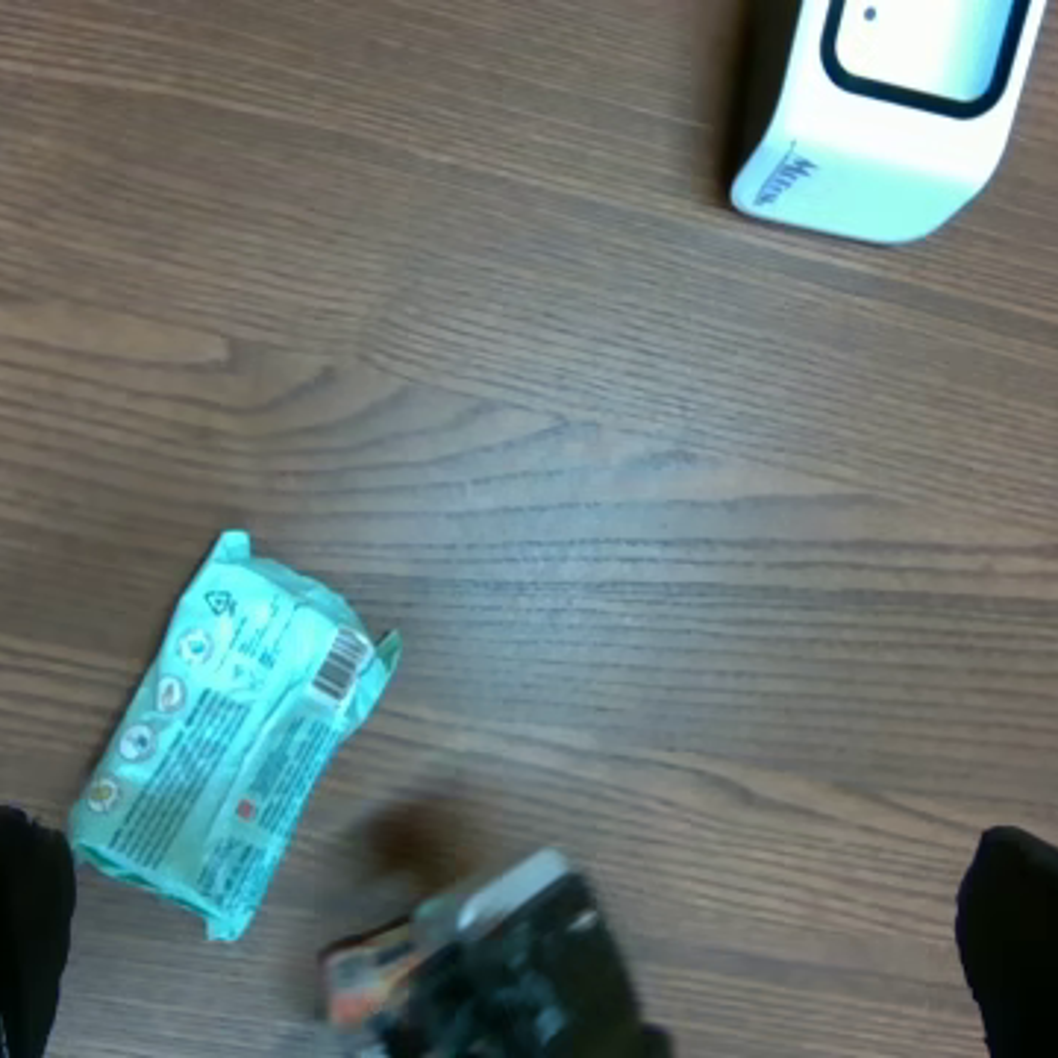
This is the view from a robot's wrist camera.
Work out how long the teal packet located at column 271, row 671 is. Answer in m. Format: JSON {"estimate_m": 0.115}
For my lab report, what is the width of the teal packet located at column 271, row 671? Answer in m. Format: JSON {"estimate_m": 0.068}
